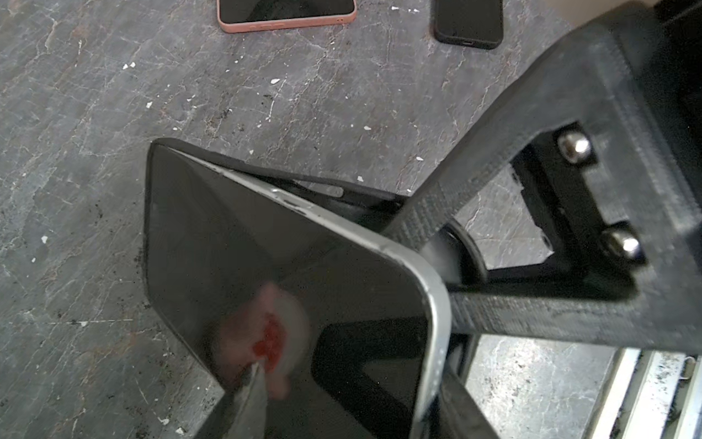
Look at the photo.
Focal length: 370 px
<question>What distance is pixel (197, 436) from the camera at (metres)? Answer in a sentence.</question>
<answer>The depth at pixel (197, 436) is 0.073 meters.</answer>
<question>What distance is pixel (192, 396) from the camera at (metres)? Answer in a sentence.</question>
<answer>The depth at pixel (192, 396) is 0.276 meters.</answer>
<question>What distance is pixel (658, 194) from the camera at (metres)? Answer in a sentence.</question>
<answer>The depth at pixel (658, 194) is 0.072 meters.</answer>
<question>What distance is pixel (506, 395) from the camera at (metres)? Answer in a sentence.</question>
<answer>The depth at pixel (506, 395) is 0.289 meters.</answer>
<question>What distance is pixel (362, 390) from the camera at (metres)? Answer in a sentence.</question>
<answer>The depth at pixel (362, 390) is 0.093 meters.</answer>
